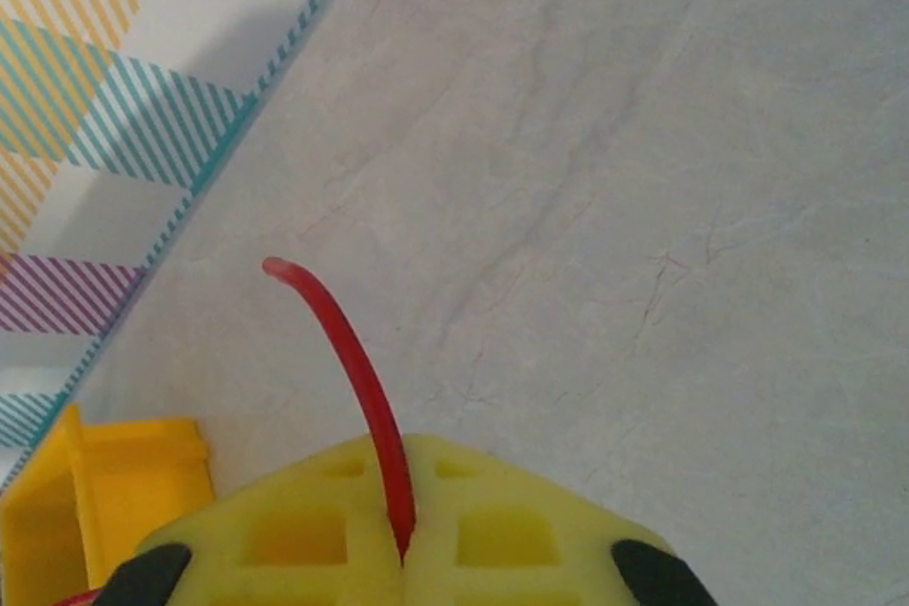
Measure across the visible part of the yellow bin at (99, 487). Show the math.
Real span ≈ 13.4 cm
Opposite edges: (0, 562), (186, 418)
Span in the image = √((186 - 0)² + (562 - 418)²) = 235 px
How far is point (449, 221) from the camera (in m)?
0.293
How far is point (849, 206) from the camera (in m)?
0.189
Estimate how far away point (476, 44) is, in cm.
29.6
